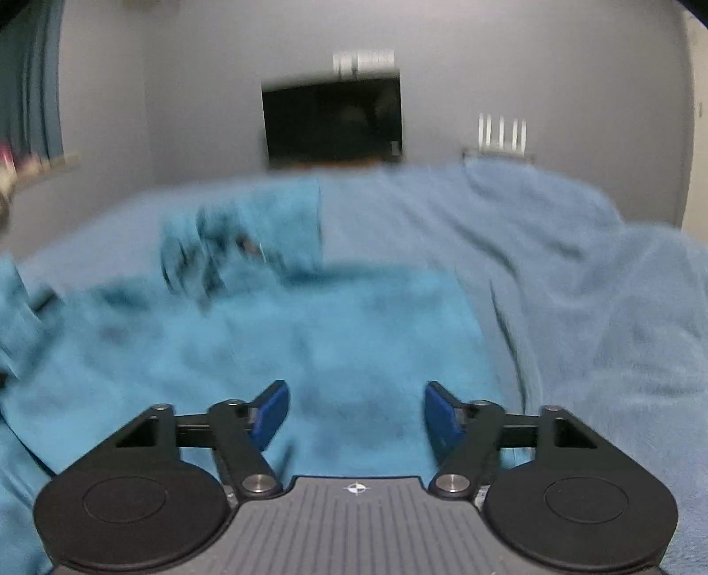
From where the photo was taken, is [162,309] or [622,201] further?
[622,201]

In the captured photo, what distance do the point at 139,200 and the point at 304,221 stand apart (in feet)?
3.093

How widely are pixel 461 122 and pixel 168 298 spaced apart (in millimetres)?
1819

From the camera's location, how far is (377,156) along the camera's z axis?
5.538ft

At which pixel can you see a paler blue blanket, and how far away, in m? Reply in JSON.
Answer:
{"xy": [575, 283], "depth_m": 0.338}

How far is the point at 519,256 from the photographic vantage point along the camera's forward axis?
43.1 cm

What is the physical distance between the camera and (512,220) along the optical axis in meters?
0.547

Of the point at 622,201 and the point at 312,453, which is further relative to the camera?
the point at 622,201

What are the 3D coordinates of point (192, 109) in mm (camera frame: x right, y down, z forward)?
(-1149, -1394, 1769)

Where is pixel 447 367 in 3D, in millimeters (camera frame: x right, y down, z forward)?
(75, 49, 268)

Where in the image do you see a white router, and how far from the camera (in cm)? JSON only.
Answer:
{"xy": [502, 134], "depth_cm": 159.4}

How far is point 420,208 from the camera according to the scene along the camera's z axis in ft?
2.101

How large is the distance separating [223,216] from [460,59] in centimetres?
174.3

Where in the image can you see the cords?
(207, 256)

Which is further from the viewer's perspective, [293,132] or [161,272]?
[293,132]

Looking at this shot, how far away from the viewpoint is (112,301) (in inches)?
15.40

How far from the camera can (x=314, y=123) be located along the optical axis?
5.292 ft

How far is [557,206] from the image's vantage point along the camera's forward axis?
1.781 ft

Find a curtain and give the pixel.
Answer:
(31, 84)

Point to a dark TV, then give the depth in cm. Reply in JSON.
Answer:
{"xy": [332, 124], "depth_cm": 160.6}

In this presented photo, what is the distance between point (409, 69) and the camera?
59.02 inches

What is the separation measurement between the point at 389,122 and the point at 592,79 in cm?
135.9
